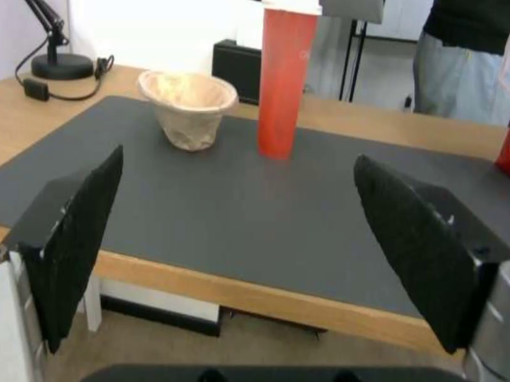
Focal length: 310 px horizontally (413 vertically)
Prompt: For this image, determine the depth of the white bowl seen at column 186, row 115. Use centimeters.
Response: 41.5 cm

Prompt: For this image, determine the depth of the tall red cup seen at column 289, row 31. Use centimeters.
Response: 42.3 cm

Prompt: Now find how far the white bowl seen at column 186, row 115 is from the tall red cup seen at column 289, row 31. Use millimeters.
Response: 166 mm

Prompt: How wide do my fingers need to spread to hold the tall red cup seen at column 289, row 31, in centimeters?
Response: 6.3 cm

